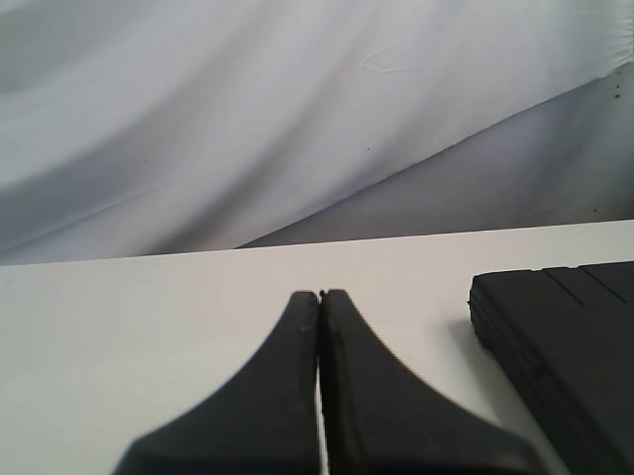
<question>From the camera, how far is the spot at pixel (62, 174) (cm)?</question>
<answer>88 cm</answer>
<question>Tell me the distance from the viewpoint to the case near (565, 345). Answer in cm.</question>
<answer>38 cm</answer>
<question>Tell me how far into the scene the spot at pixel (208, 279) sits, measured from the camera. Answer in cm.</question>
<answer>64 cm</answer>
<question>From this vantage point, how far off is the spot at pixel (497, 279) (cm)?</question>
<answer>48 cm</answer>
